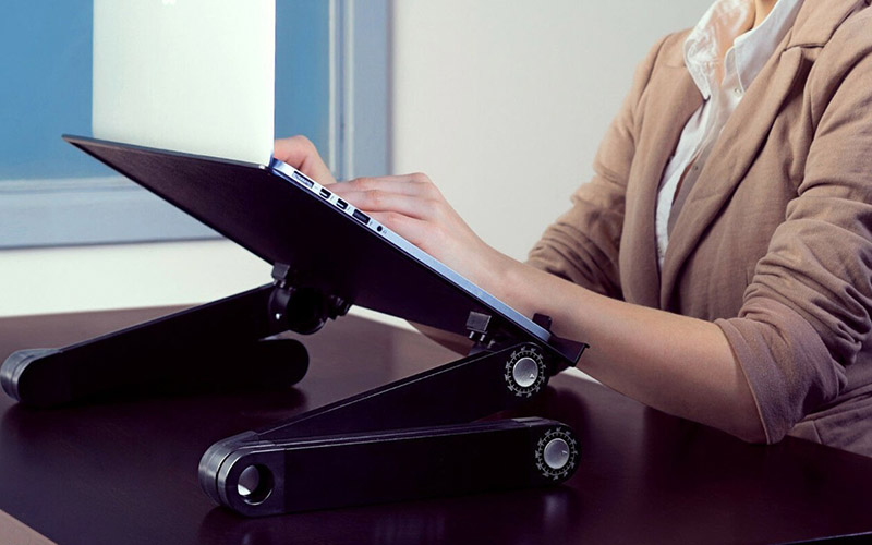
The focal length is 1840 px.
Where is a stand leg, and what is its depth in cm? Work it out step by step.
Location: (399, 441)
Edge pixels: (200, 481), (562, 425)
Size in the image = √((562 - 200)² + (481 - 425)²) = 366 px
Real size ≈ 26.5 cm
Distance = focal length · real size / size in the image = 1840 · 26.5 / 366 = 133.2 cm
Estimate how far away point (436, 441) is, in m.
1.324
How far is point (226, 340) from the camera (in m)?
1.660
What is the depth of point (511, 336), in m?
1.382
